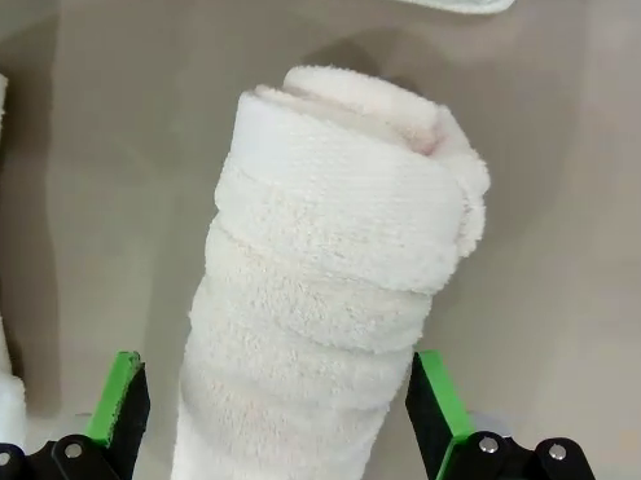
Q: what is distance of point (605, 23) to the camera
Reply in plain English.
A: 14.8cm.
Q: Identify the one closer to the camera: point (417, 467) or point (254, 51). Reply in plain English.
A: point (254, 51)
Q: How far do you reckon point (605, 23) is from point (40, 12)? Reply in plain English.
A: Roughly 24.3cm in a straight line.
